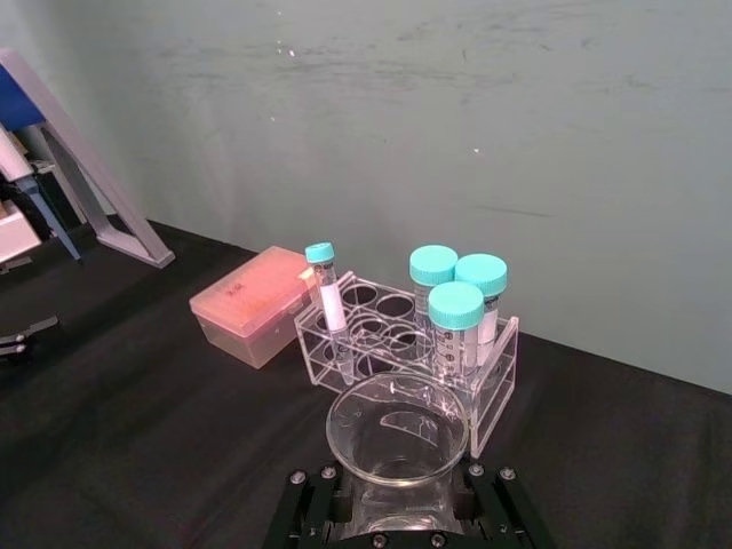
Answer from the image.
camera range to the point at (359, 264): 36.2 in
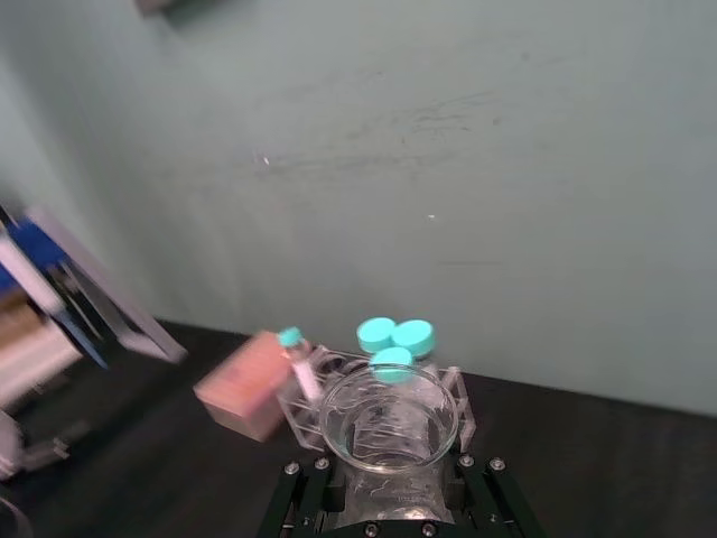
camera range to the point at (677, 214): 20.9 in
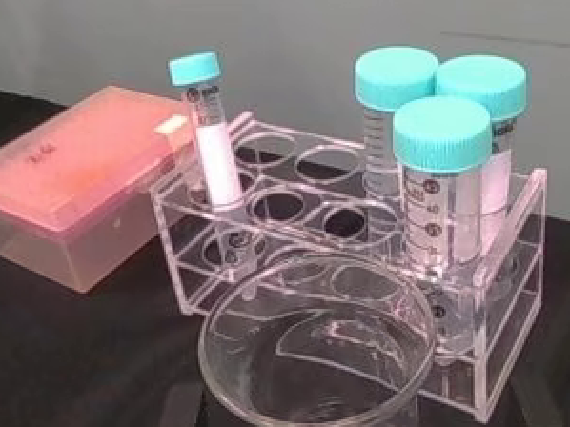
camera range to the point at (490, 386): 12.1 in
